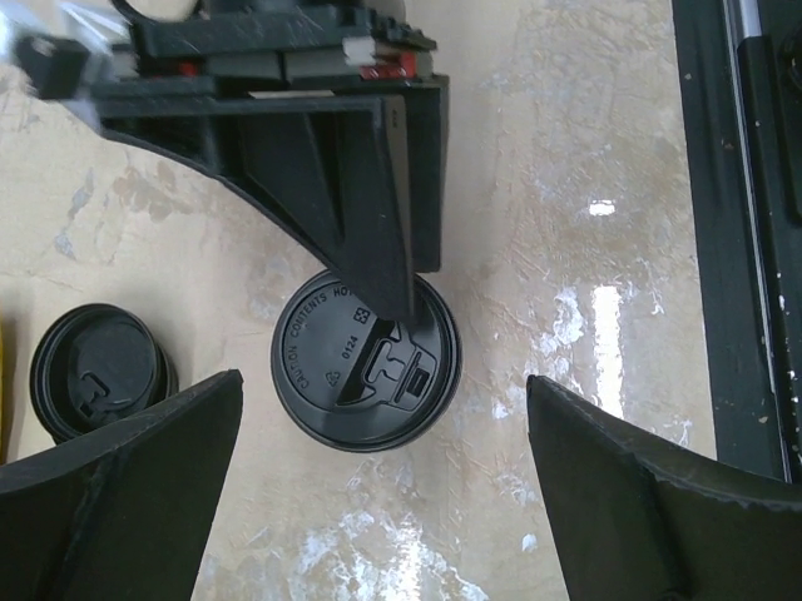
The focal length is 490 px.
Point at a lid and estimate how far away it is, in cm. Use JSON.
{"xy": [366, 382], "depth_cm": 21.6}
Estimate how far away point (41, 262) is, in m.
0.38
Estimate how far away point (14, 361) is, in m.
0.36
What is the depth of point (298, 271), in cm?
34.0
